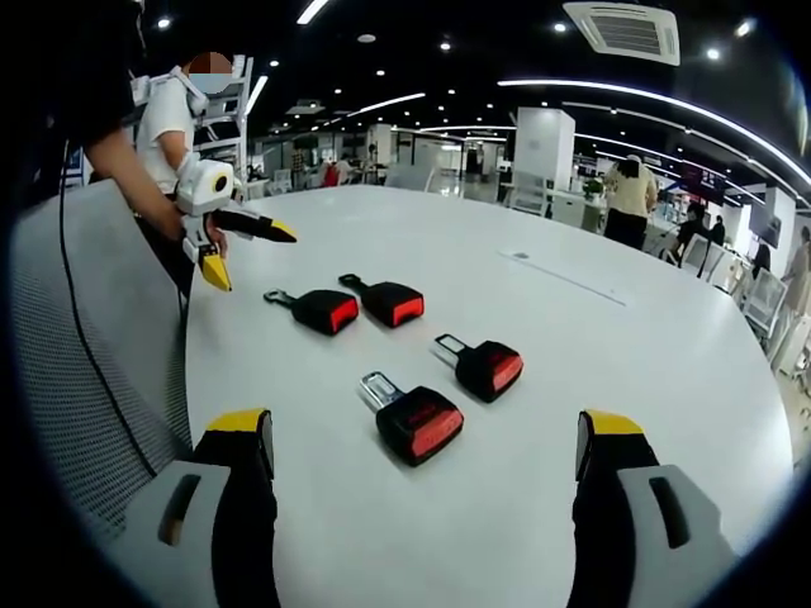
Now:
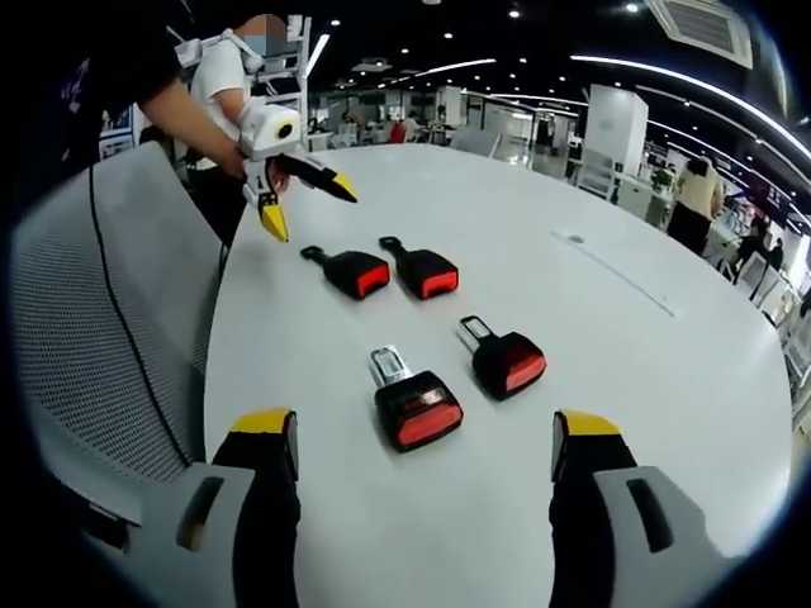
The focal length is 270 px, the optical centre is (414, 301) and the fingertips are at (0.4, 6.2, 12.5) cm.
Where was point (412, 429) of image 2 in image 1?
[423, 439]
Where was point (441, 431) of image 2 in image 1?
[448, 437]
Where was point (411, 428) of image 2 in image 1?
[421, 438]
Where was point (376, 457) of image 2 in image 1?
[391, 475]
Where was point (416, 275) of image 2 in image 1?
[384, 305]
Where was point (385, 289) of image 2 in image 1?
[355, 322]
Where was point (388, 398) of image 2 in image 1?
[390, 416]
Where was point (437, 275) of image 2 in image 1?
[405, 302]
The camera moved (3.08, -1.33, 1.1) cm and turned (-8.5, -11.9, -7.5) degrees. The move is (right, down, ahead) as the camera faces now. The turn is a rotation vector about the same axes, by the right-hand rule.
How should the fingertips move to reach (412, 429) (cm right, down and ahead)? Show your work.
Match in image 1: (423, 439)
Lens distortion: small
With the camera's turn undone = (423, 439) rotated by (8.5, 11.9, 7.5) degrees = (463, 398)
Parallax in x = 463 - 412 = 51 px
Pixels from centre = 463 - 414 = 49 px
Depth = (focal length × move right - pixels from centre × move ahead) / parallax = (270 × 3.08 - 49 × 1.1) / 51 = (831.6 - 53.9) / 51 = 777.7 / 51 = 15.2 cm
Right of the camera ≈ -0.1 cm
Down from the camera ≈ 7.8 cm
Offset = (right, down, depth) - fingertips = (-0.1, 7.8, 15.2) - (0.4, 6.2, 12.5) = (-0.5, 1.6, 2.7) cm
Between the fingers? no
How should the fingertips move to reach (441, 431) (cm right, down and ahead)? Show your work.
Match in image 1: (448, 437)
Lens distortion: small
With the camera's turn undone = (448, 437) rotated by (8.5, 11.9, 7.5) degrees = (488, 401)
Parallax in x = 488 - 441 = 47 px
Pixels from centre = 488 - 414 = 74 px
Depth = (focal length × move right - pixels from centre × move ahead) / parallax = (270 × 3.08 - 74 × 1.1) / 47 = (831.6 - 81.4) / 47 = 750.2 / 47 = 16.0 cm
Right of the camera ≈ 1.8 cm
Down from the camera ≈ 8.4 cm
Offset = (right, down, depth) - fingertips = (1.8, 8.4, 16.0) - (0.4, 6.2, 12.5) = (1.4, 2.2, 3.5) cm
Between the fingers? no
